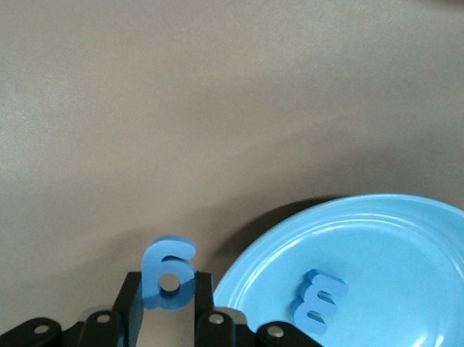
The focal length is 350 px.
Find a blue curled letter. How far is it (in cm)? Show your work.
Position in the image: (167, 255)
Endpoints: (168, 235), (168, 309)
Size in pixels = 309 - 235 = 74 px
Real size ≈ 3.3 cm
Depth = focal length × real size / size in pixels = 350 × 3.3 / 74 = 15.6 cm
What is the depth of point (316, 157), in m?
0.203
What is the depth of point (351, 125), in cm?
20.0
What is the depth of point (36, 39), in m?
0.189
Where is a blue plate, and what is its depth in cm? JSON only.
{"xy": [368, 271], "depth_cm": 20.8}
